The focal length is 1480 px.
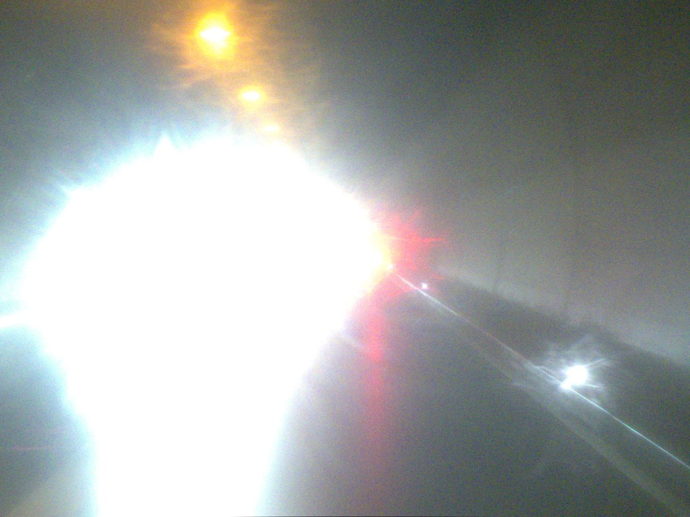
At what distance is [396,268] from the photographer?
29.1m

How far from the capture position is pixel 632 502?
8767mm

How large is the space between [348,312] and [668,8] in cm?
1449

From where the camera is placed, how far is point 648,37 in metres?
16.8

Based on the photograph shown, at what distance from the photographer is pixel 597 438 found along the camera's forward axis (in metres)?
11.3

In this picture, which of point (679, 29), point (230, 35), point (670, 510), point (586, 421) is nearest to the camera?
point (670, 510)

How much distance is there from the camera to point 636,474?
374 inches

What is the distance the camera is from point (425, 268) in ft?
95.7

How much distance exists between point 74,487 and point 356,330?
20142 millimetres

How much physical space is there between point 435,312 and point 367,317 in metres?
1.35

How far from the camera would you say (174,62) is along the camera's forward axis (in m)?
30.9

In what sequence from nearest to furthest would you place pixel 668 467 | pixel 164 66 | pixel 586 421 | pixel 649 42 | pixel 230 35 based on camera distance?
pixel 668 467, pixel 586 421, pixel 649 42, pixel 230 35, pixel 164 66

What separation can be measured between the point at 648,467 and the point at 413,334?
1945cm

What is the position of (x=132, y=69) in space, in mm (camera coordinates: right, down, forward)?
(-4439, -3934, 30897)

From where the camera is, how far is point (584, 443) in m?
11.2

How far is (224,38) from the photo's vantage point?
80.9 feet

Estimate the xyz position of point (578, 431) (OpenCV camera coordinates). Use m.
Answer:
(1.83, 1.35, 11.58)

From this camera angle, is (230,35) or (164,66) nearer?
(230,35)

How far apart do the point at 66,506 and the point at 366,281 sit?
20.9 metres

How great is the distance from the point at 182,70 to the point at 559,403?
18874mm

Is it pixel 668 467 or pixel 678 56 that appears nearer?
pixel 668 467

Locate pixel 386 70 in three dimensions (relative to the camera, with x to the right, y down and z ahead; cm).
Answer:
(87, -391, 3093)

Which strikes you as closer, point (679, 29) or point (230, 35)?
point (679, 29)
